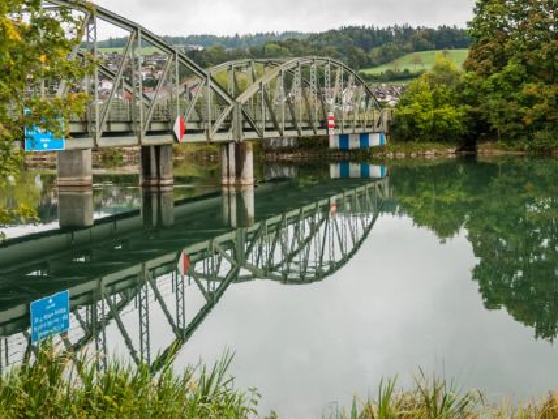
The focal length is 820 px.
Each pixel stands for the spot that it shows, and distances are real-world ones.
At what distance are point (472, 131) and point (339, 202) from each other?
35353mm

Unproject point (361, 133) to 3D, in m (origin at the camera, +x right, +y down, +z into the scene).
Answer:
(6.83, -6.23, 67.10)

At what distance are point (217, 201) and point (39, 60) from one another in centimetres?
3148

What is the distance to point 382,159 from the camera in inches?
2815

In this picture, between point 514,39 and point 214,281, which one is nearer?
point 214,281

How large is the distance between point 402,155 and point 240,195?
32119 mm

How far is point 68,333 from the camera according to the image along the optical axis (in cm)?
1537

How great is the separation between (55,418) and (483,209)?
27.7 m

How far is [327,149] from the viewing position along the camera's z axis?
251 ft

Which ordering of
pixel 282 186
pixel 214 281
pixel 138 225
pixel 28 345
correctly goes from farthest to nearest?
pixel 282 186 > pixel 138 225 > pixel 214 281 > pixel 28 345

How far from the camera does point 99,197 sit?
42089 millimetres

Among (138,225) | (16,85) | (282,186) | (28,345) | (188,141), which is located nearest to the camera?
(16,85)

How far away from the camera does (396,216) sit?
3410 centimetres

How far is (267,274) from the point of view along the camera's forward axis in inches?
868

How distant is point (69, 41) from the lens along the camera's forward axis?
8.60 metres

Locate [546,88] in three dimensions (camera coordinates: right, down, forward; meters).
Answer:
(21.50, -9.74, 63.71)

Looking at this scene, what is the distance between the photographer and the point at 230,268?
22957 mm

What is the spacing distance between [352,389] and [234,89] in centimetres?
3579

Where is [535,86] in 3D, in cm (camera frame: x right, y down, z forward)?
(2049, -981, 6357)

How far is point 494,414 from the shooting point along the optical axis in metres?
8.40

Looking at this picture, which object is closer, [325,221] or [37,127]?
[37,127]

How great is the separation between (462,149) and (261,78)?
3124 centimetres

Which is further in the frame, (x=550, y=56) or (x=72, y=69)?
(x=550, y=56)
